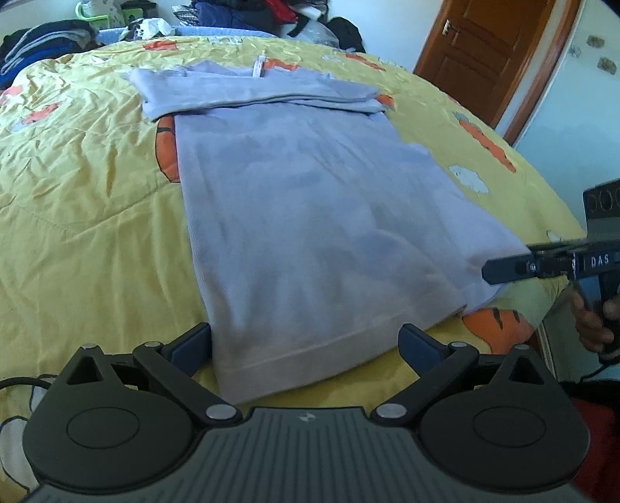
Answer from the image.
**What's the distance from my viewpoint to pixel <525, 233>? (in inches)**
12.5 in

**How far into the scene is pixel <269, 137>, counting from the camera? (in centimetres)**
27.6 cm

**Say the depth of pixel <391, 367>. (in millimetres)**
159 mm

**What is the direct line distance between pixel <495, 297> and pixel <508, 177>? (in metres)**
0.359 m

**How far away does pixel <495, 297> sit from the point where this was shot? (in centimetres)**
21.6 cm

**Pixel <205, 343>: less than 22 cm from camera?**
yes

